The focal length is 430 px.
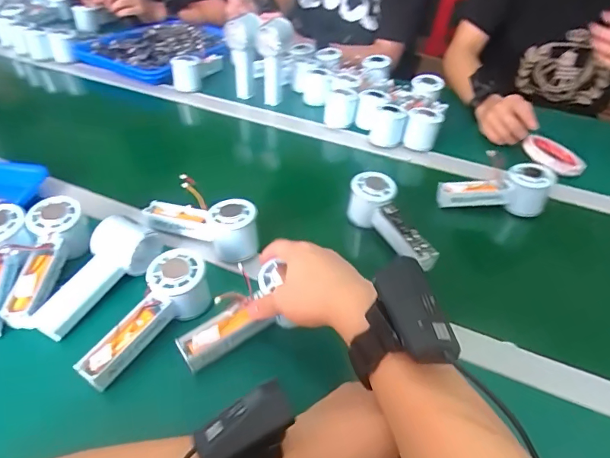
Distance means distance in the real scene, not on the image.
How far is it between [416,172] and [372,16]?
0.65 metres

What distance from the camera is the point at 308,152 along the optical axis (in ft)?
2.76

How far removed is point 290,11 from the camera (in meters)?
1.27

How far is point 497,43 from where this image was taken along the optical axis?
38.63 inches

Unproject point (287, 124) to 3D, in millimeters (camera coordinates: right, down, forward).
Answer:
(-33, -202, 824)

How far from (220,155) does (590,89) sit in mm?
848

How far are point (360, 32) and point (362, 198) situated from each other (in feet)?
2.73

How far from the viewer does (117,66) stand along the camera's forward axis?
90.8 cm

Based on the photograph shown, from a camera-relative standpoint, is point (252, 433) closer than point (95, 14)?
Yes

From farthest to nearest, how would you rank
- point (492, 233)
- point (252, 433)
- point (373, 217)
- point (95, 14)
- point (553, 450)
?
1. point (95, 14)
2. point (492, 233)
3. point (373, 217)
4. point (553, 450)
5. point (252, 433)

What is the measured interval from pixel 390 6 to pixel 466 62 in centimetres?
24.3

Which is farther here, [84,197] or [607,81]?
[607,81]

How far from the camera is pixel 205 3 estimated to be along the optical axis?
4.117 ft

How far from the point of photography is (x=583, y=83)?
93.6cm

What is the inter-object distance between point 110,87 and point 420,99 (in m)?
0.67

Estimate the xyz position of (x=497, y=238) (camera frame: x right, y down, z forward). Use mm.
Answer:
(304, 15, 672)

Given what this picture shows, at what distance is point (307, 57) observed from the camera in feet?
3.04

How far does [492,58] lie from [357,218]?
0.67 metres

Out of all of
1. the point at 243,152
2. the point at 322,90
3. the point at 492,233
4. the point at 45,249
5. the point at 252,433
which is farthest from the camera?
the point at 243,152

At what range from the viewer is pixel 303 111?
35.27 inches

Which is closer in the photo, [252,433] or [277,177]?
[252,433]

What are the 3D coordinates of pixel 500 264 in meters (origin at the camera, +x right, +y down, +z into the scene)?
(0.326, 0.059, 0.712)

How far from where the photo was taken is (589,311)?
709mm
